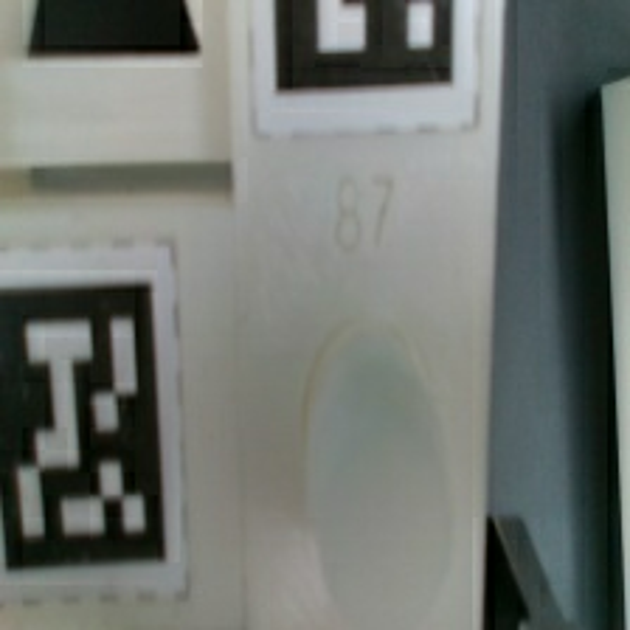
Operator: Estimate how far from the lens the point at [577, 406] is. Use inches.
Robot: about 6.3 inches
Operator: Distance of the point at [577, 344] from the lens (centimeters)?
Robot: about 15.8 centimeters
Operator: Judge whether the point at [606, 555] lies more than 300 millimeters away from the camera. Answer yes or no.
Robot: no
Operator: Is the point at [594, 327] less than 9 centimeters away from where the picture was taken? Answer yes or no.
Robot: no
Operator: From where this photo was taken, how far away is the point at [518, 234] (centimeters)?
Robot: about 15.4 centimeters
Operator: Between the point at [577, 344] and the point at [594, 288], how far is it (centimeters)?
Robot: about 1.2 centimeters
